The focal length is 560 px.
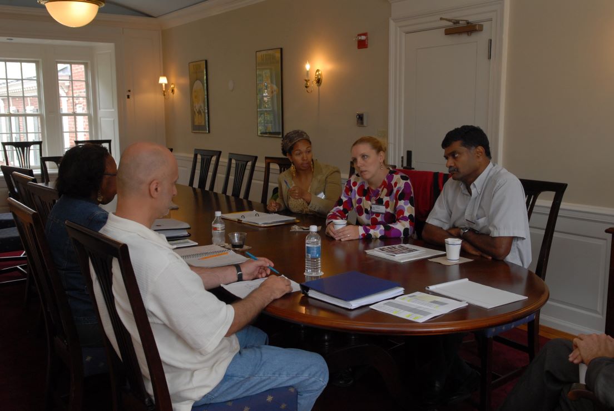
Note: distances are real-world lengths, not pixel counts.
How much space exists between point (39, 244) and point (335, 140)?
360 centimetres

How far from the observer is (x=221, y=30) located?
684 cm

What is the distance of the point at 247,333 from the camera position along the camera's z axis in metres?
2.19

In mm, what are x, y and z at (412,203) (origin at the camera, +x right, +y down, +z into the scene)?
(547, -9, 2885)

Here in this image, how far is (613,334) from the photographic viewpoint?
6.88 ft

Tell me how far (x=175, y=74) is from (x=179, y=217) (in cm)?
508

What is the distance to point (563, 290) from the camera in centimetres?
353

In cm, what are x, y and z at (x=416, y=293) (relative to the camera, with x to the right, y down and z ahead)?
(37, 30, 186)

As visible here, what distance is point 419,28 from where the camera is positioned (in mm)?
4250

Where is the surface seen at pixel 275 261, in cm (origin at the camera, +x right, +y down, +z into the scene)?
(-13, 23, 233)

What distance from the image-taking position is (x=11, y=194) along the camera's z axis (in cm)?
462

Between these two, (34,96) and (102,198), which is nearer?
(102,198)

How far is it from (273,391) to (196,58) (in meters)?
6.39

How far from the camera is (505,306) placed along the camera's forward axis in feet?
5.72

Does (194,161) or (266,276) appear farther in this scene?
(194,161)

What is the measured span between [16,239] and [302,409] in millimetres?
3196

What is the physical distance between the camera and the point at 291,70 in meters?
5.76

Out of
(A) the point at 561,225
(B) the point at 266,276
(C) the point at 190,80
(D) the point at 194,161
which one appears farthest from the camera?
(C) the point at 190,80

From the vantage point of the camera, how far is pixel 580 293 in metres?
3.44

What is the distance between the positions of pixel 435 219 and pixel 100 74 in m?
6.97

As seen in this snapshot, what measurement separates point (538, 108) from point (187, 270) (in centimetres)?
283

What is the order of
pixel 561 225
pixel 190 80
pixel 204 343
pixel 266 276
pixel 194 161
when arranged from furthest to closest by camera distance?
pixel 190 80
pixel 194 161
pixel 561 225
pixel 266 276
pixel 204 343

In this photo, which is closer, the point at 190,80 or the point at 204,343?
the point at 204,343
